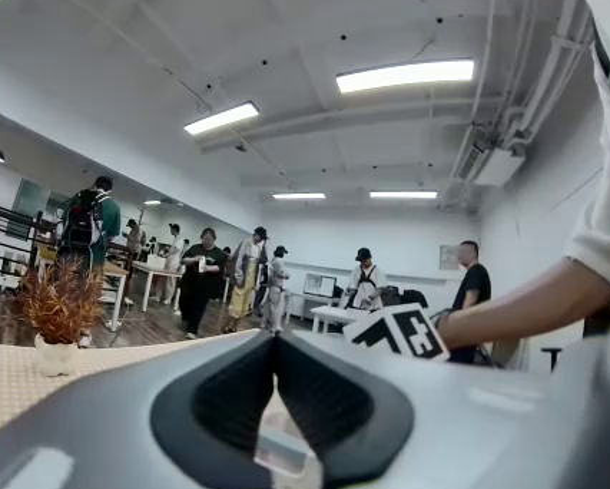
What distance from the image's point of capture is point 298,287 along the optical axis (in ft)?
17.436

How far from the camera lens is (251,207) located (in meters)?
5.601

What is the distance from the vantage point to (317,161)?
4.222m

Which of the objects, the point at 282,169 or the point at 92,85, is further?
the point at 282,169

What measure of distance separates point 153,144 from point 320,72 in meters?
2.989

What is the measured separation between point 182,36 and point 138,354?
3.286 metres

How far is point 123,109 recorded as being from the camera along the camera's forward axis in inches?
90.66

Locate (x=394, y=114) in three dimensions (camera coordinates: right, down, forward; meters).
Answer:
(1.312, -1.778, 2.667)

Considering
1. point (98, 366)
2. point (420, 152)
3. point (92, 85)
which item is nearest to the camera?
point (98, 366)

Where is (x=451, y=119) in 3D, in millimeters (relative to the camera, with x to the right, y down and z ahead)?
(2074, -1624, 2460)

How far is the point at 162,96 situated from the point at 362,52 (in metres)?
3.114

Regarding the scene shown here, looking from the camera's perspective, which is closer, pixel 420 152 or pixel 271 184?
pixel 420 152

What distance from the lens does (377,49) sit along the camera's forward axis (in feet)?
6.206

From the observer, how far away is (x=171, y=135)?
319.3cm

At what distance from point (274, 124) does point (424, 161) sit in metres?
2.770

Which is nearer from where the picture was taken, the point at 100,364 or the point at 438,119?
the point at 100,364

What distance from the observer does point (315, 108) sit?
9.630 feet

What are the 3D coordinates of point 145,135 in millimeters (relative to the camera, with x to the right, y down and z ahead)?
(-2684, -1847, 2770)

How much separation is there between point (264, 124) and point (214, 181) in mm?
1890

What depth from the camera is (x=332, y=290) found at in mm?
4660

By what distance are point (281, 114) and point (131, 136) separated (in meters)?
2.560

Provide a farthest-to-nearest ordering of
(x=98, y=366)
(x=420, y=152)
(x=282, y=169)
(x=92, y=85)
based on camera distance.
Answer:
1. (x=282, y=169)
2. (x=420, y=152)
3. (x=92, y=85)
4. (x=98, y=366)

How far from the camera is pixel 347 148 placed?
3.697 m
